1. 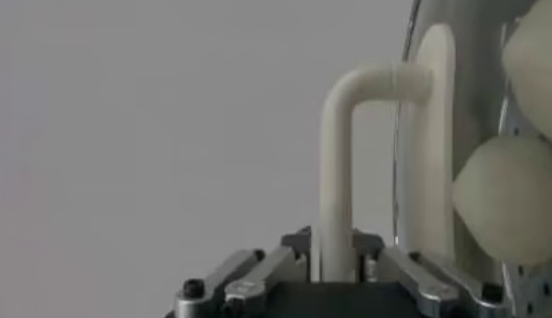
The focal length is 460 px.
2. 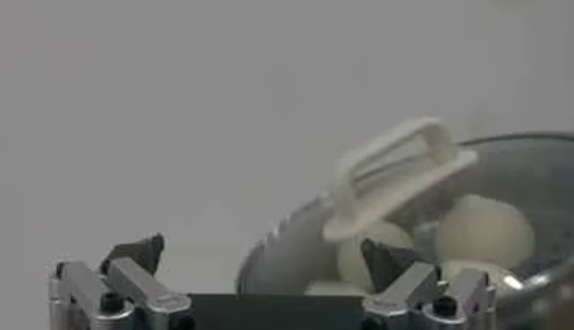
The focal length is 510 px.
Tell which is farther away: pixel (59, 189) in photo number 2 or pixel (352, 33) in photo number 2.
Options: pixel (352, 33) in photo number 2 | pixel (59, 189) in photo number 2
pixel (352, 33) in photo number 2
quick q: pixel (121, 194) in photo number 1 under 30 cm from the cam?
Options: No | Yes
No
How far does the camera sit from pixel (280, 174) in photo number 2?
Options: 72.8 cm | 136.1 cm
72.8 cm
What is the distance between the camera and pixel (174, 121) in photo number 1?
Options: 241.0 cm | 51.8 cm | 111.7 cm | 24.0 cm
51.8 cm
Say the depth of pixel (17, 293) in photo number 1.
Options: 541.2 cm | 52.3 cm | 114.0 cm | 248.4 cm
52.3 cm
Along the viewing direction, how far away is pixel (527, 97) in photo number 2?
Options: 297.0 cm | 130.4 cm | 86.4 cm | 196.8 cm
86.4 cm
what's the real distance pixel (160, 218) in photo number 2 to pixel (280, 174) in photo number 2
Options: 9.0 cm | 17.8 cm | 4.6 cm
17.8 cm
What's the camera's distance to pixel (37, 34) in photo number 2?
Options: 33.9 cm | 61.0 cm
61.0 cm
